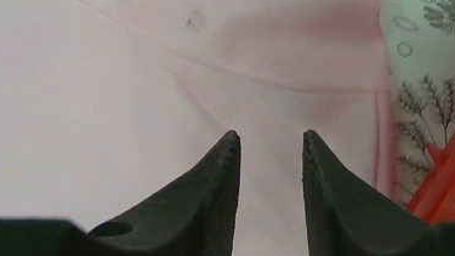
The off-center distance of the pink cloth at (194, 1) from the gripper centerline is 4 cm left.
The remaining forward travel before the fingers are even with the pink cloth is 9 cm.
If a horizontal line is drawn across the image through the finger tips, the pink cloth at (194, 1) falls above it.
